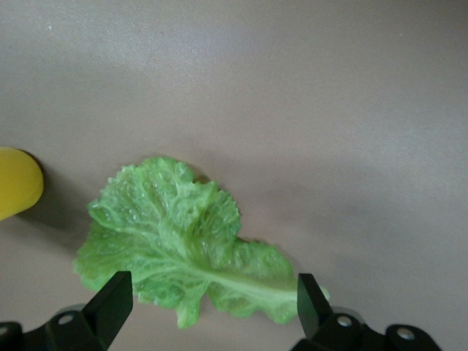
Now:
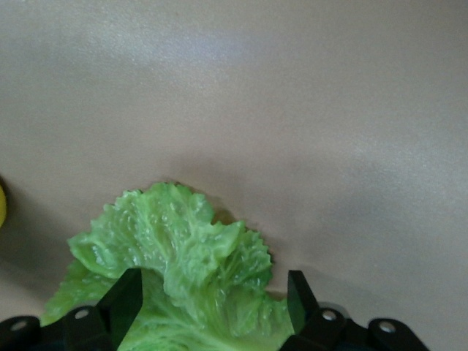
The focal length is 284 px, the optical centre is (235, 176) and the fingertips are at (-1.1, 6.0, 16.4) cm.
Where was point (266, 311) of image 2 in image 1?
[238, 250]
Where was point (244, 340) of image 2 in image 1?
[223, 271]
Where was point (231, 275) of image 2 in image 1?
[210, 226]
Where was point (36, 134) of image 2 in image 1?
[63, 126]
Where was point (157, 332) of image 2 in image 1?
[157, 269]
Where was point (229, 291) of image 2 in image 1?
[209, 236]
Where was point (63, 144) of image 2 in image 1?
[83, 133]
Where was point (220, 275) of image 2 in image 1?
[202, 225]
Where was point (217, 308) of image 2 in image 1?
[201, 249]
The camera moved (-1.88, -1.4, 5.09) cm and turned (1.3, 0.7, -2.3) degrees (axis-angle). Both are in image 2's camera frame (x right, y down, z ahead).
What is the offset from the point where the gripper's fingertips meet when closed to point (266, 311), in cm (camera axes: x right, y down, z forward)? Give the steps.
Same point in image 1: (238, 250)
Lens distortion: small
Without the rotation = (238, 250) rotated by (-1.3, -0.7, 2.3) degrees = (231, 257)
Disparity in y = 257 - 311 = -54 px
Pixels from centre = 257 - 176 = 81 px
Depth = (focal length * move down - pixels from centre * move ahead) / disparity = (284 * (-1.4) - 81 * 5.09) / (-54) = (-397.6 - 412.29) / (-54) = -809.89 / (-54) = 15.0 cm
Right of the camera = (x - centre x) * depth / focal length = (266 - 235) * 15.0 / 284 = 1.6 cm
Down from the camera = (y - centre y) * depth / focal length = (311 - 176) * 15.0 / 284 = 7.1 cm
From the fingertips = (right, down, depth) - fingertips = (1.6, 7.1, 15.0) - (-1.1, 6.0, 16.4) = (2.7, 1.1, -1.4) cm
Would the fingertips close on that exact spot? maybe
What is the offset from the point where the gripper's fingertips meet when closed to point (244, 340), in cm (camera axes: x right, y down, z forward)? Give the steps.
Same point in image 1: (223, 271)
Lens distortion: small
Without the rotation = (223, 271) rotated by (-1.3, -0.7, 2.3) degrees = (215, 278)
Disparity in y = 278 - 340 = -62 px
Pixels from centre = 278 - 176 = 102 px
Depth = (focal length * move down - pixels from centre * move ahead) / disparity = (284 * (-1.4) - 102 * 5.09) / (-62) = (-397.6 - 519.18) / (-62) = -916.78 / (-62) = 14.8 cm
Right of the camera = (x - centre x) * depth / focal length = (244 - 235) * 14.8 / 284 = 0.5 cm
Down from the camera = (y - centre y) * depth / focal length = (340 - 176) * 14.8 / 284 = 8.5 cm
From the fingertips = (right, down, depth) - fingertips = (0.5, 8.5, 14.8) - (-1.1, 6.0, 16.4) = (1.6, 2.5, -1.6) cm
Would the fingertips close on that exact spot? no
